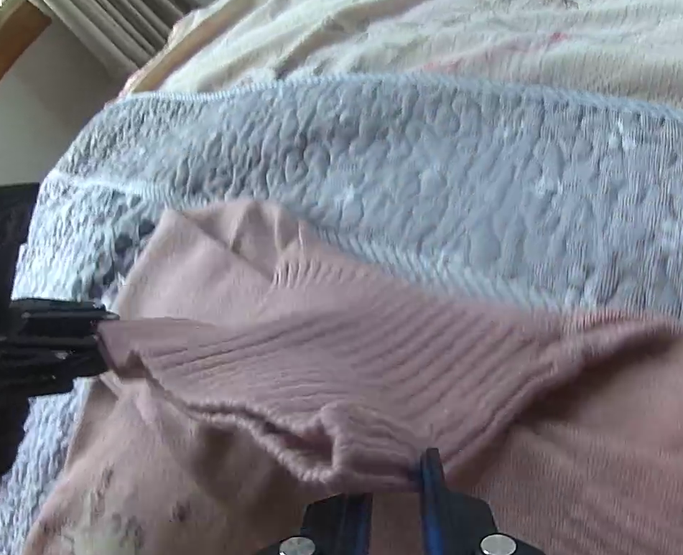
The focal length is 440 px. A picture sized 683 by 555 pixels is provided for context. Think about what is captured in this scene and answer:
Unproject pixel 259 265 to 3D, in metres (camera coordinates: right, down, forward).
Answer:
(-0.058, -0.010, 0.310)

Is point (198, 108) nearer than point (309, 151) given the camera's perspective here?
No

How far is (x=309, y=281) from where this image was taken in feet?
0.87

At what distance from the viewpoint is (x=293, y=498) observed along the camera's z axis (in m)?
0.20

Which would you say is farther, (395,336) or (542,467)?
(395,336)

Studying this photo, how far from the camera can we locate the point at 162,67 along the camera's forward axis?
26.08 inches

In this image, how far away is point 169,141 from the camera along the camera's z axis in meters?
0.51

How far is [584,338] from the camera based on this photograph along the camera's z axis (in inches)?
6.68

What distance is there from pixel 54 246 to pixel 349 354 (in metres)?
0.56

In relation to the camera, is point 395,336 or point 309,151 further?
point 309,151

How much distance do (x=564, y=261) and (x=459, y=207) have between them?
0.263 feet

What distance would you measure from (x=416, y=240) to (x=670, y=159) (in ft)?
0.55

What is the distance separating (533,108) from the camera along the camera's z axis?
0.890 feet

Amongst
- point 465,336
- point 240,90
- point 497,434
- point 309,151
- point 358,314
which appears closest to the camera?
point 497,434

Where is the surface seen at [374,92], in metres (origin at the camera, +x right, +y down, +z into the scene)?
(0.023, -0.154, 0.341)

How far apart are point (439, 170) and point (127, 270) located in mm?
311

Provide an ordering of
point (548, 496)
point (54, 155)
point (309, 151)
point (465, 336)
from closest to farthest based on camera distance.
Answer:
point (548, 496) → point (465, 336) → point (309, 151) → point (54, 155)

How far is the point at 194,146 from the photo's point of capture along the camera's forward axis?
41.6 centimetres

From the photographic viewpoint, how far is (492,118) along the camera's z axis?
289mm

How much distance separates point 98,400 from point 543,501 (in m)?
0.33

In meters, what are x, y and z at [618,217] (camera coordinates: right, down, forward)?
(0.146, -0.038, 0.202)

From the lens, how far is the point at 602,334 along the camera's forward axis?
0.17m

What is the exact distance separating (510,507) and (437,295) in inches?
4.33
